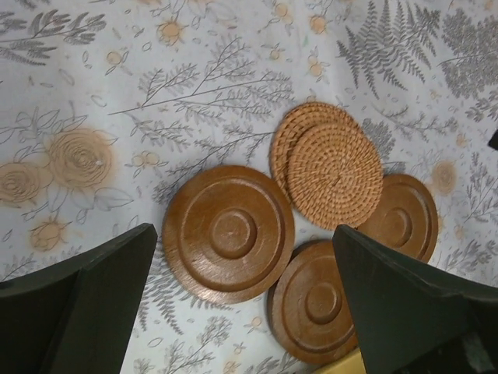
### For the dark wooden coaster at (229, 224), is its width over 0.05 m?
yep

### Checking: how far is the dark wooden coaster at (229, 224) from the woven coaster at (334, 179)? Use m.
about 0.104 m

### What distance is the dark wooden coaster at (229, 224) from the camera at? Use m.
about 0.241 m

